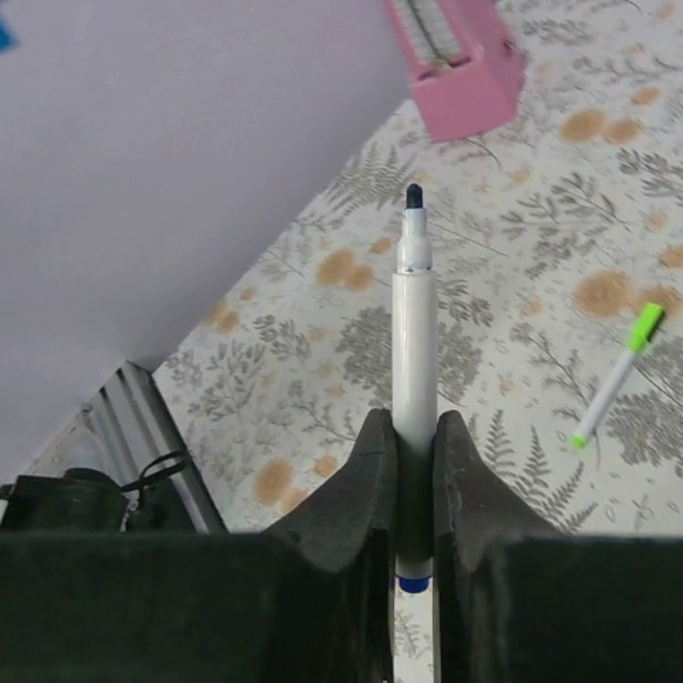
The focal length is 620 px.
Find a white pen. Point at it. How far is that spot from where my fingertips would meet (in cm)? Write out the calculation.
Where the fingertips would meet: pixel (416, 424), depth ≈ 14.9 cm
White pen: pixel (650, 316), depth ≈ 39.7 cm
Forward = object depth - fingertip depth = 39.7 - 14.9 = 24.8 cm
Right of the fingertips ≈ 15.0 cm
Down from the fingertips ≈ -3.9 cm
Distance = √(forward² + right² + down²) = √(24.8² + 15.0² + (-3.9)²) = 29.2 cm
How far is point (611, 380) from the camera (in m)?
0.40
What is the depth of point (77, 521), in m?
0.42
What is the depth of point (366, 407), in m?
0.51
